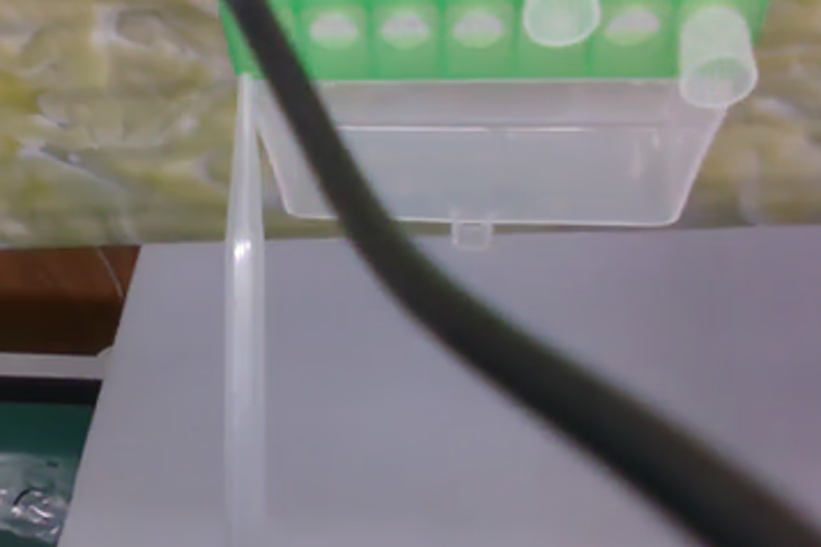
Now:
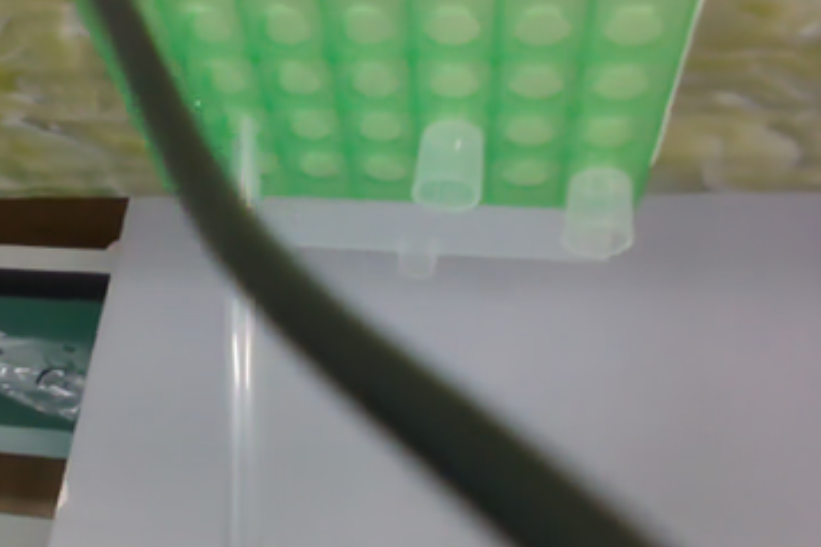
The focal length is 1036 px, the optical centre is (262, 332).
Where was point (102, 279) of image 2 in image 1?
[93, 384]
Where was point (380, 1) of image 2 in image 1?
out of view
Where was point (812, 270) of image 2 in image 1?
out of view
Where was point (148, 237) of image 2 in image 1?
[150, 316]
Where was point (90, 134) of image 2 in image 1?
[110, 164]
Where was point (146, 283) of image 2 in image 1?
[147, 360]
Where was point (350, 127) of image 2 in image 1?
out of view
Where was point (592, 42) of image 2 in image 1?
out of view
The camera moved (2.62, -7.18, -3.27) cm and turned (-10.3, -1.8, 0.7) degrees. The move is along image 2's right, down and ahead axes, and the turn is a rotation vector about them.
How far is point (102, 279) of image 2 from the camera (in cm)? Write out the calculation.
Same point in image 1: (93, 384)
Lens distortion: small
Corrected for the turn = (93, 384) rotated by (10.3, 1.8, -0.7) degrees = (125, 199)
Disparity in y = 199 - 279 = -80 px
Pixels from centre = 199 - 332 = -133 px
Depth = (focal length × move down - pixels from centre × move ahead) / disparity = (1036 × (-7.18) - (-133) × (-3.27)) / (-80) = (-7438.48 - 434.91) / (-80) = -7873.39 / (-80) = 98.4 cm
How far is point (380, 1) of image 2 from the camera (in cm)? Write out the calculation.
Same point in image 1: out of view, so can't triangulate
Estimated depth ≈ 20.1 cm
